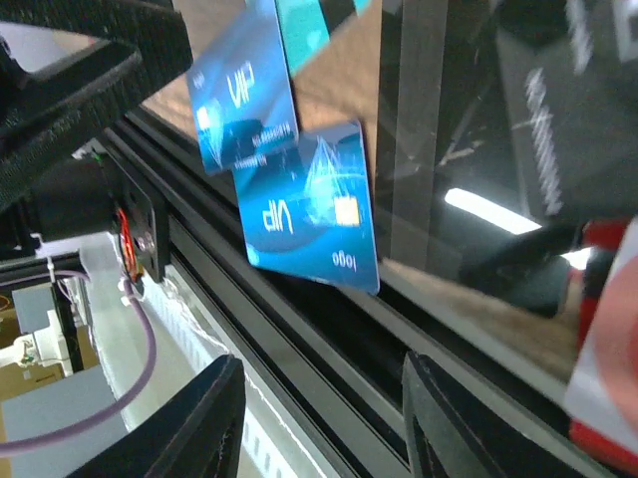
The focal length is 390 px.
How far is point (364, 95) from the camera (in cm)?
11.2
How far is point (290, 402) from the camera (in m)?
0.183
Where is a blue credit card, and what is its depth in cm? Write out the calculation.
Pixel: (302, 193)
Endpoints: (296, 144), (314, 279)
Size in pixels = √((314 − 296)² + (279 − 144)²) = 136 px
True size ≈ 5.1 cm
Distance = focal length × true size / size in pixels = 390 × 5.1 / 136 = 14.6 cm
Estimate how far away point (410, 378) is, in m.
0.093
